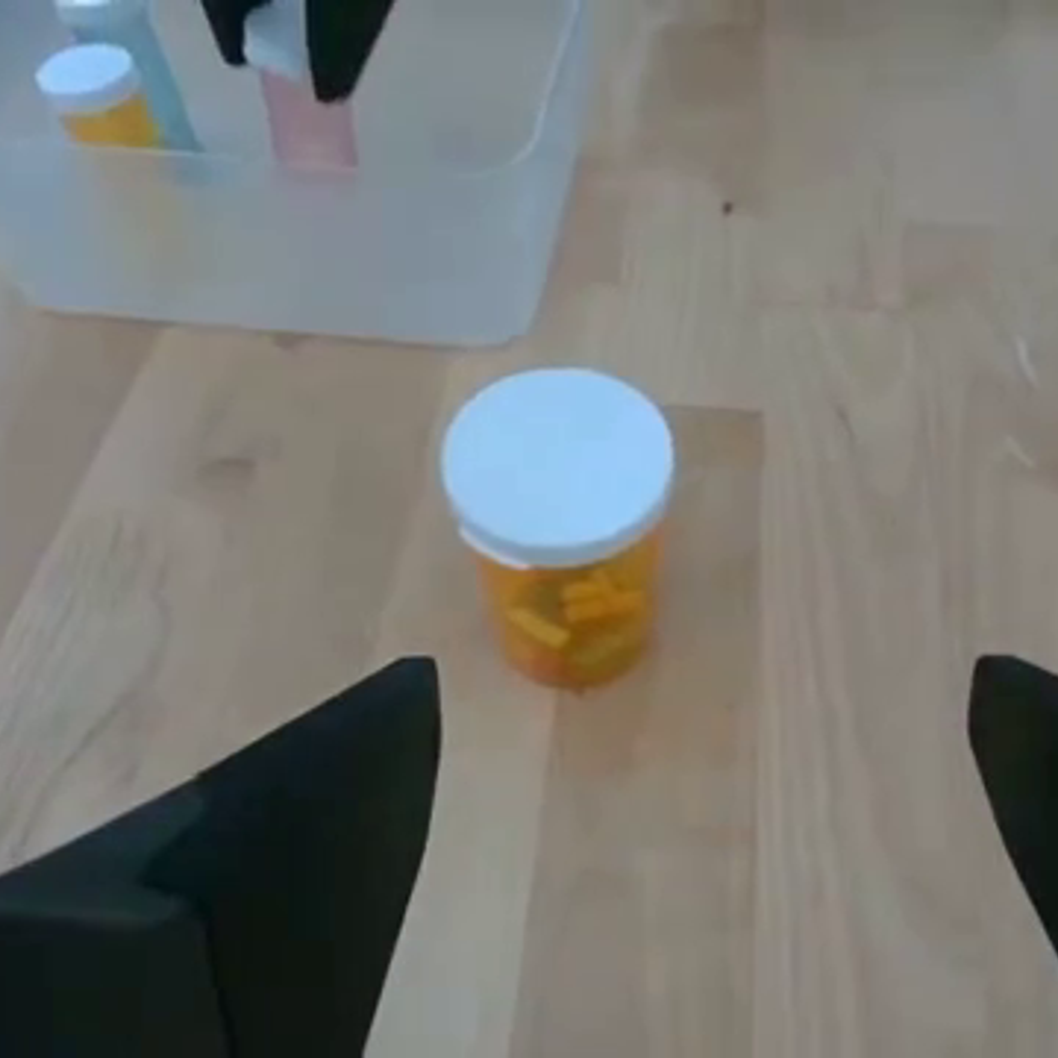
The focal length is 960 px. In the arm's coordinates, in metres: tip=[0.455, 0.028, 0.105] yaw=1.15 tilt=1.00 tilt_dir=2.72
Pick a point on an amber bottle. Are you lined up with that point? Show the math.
Amber bottle: at (556, 559)
Where the gripper would land, going straight down: (677, 949)
Offset right in the image ≈ -0.022 m
Offset up in the image ≈ 0.052 m
Image right, in the arm's axes = (cos(yaw), sin(yaw)) = (cos(1.15), sin(1.15)) = (0.408, 0.913)
Image up, in the arm's axes = (-sin(yaw), cos(yaw)) = (-0.913, 0.408)
Move = offset right × image right + offset up × image up = -0.022 × (0.408, 0.913) + 0.052 × (-0.913, 0.408) = (-0.056, 0.001) m
Goal = tip + move = (0.455, 0.028) + (-0.056, 0.001) = (0.399, 0.029) m
Length of the move = √((-0.056)² + 0.001²) = 0.056 m
Lined up (within 0.02 m)? 0.056 ≥ 0.02, so no
